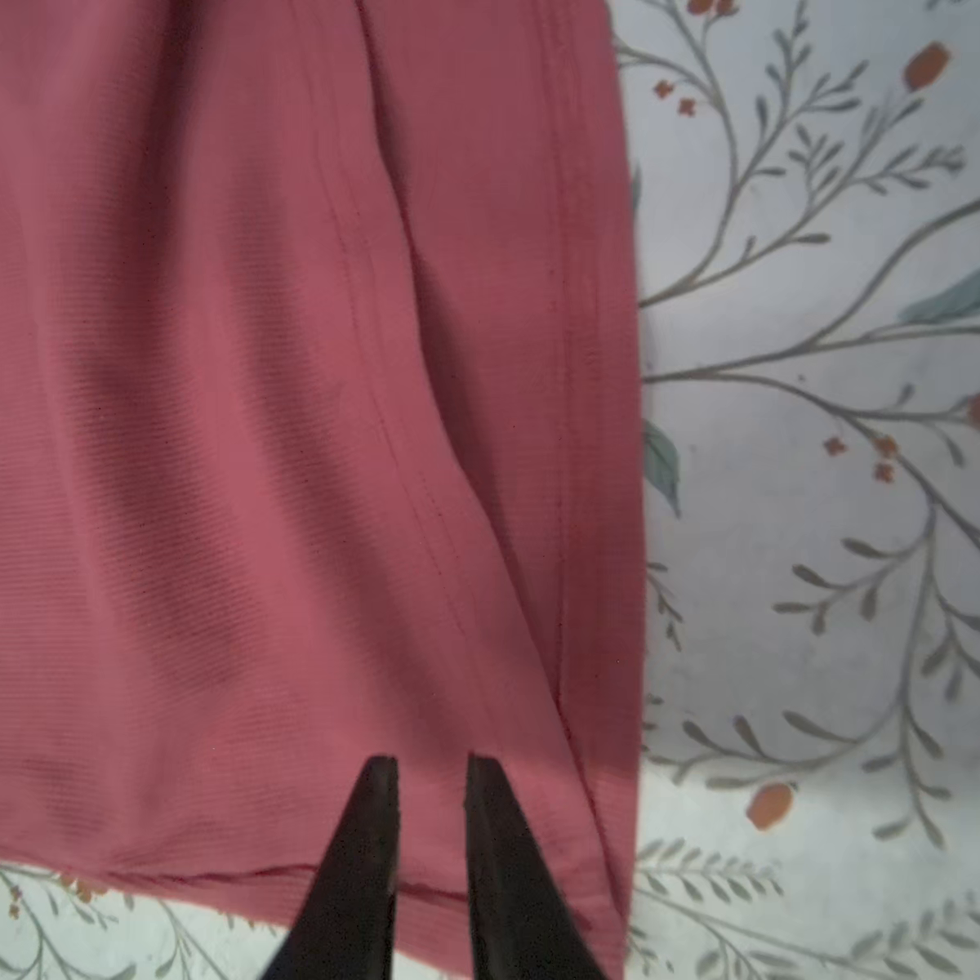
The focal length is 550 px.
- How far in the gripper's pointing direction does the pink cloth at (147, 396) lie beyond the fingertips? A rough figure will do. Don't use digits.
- Seven centimetres
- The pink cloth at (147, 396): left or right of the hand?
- Left
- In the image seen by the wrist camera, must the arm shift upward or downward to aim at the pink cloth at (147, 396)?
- Up
